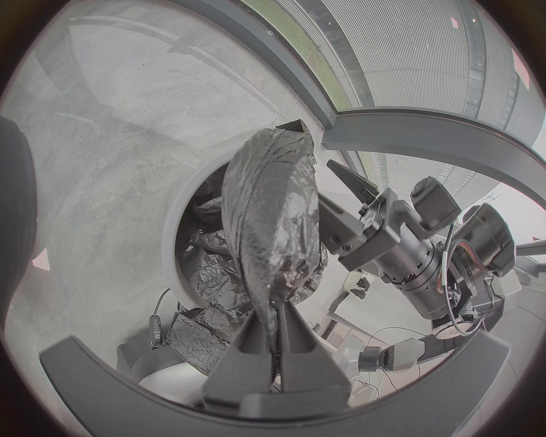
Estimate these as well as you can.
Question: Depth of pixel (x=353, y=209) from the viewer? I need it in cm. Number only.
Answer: 112.1

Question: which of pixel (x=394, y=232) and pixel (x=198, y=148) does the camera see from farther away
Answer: pixel (x=198, y=148)

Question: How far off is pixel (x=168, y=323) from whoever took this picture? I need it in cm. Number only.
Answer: 33.0

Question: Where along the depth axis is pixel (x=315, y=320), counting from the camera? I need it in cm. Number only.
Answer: 146.4

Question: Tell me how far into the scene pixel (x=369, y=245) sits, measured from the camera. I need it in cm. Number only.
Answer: 8.2

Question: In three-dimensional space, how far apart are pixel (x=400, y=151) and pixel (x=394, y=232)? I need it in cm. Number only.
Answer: 52.5

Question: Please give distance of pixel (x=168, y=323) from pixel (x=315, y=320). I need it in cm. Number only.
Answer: 163.7

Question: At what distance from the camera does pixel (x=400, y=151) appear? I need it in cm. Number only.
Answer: 37.2

